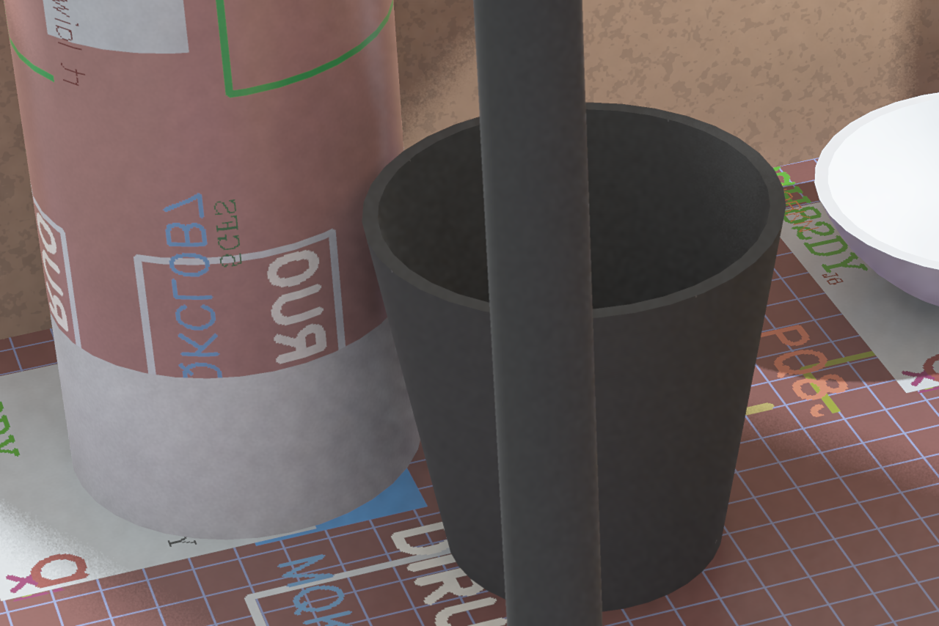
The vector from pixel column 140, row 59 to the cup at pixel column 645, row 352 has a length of 108mm.
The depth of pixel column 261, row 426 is 607mm.
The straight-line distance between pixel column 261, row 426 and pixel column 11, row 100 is 105mm.
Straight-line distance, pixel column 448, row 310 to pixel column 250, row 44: 62mm.
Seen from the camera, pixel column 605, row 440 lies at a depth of 564mm.
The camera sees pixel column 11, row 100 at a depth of 660mm.
